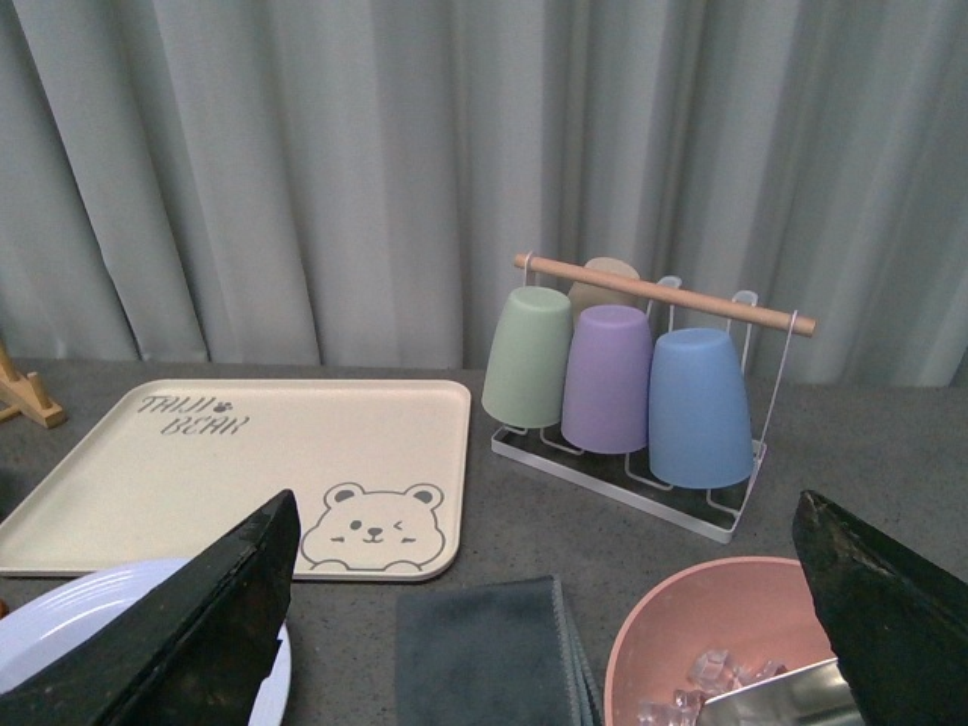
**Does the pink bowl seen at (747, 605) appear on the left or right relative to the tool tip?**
Right.

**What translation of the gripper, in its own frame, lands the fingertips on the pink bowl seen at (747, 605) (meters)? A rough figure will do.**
Right 0.14 m, down 0.22 m, forward 0.15 m.

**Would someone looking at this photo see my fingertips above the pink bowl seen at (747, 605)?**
Yes.

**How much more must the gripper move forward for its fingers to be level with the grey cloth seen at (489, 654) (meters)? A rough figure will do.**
0.16 m.

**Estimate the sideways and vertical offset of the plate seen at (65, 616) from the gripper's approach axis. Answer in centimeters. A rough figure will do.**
Left 29 cm, down 28 cm.

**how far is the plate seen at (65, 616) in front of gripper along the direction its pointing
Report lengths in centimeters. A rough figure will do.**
19 cm.

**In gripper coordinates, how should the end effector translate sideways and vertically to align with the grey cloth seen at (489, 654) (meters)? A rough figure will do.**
Left 0.01 m, down 0.28 m.

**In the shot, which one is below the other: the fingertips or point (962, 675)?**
Point (962, 675).

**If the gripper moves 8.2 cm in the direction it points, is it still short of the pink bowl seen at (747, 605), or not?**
Yes.

